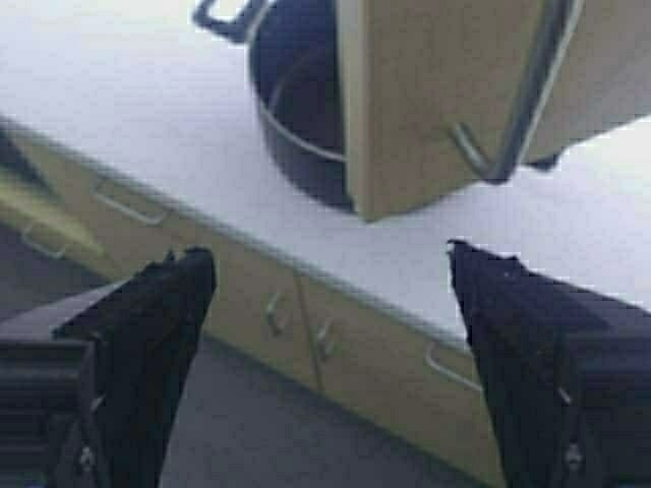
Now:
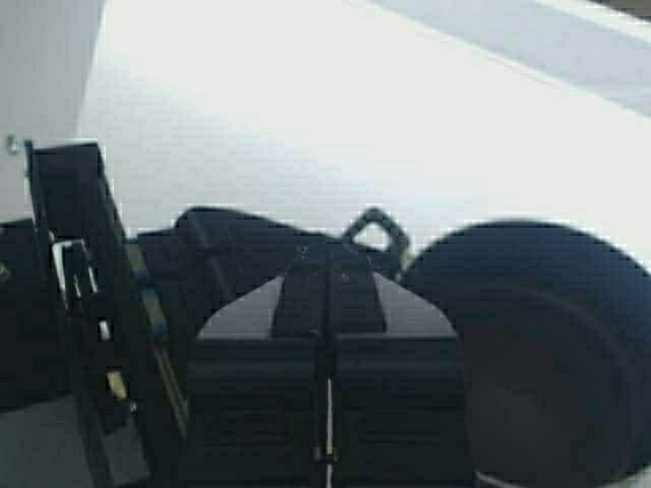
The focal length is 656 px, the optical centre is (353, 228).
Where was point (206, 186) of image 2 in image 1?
out of view
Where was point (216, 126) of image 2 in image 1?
out of view
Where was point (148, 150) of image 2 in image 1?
out of view
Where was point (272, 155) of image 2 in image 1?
out of view
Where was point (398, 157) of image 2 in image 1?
out of view
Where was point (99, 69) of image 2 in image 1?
out of view
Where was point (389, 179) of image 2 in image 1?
out of view
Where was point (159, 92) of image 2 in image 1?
out of view
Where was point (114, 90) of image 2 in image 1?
out of view
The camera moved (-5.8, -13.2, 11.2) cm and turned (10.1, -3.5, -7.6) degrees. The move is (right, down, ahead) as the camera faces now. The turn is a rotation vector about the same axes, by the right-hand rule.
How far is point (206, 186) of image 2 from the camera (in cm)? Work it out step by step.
Same point in image 1: out of view, so can't triangulate
Depth ≈ 66.2 cm
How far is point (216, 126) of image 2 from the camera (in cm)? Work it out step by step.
Same point in image 1: out of view, so can't triangulate
Depth ≈ 71.1 cm
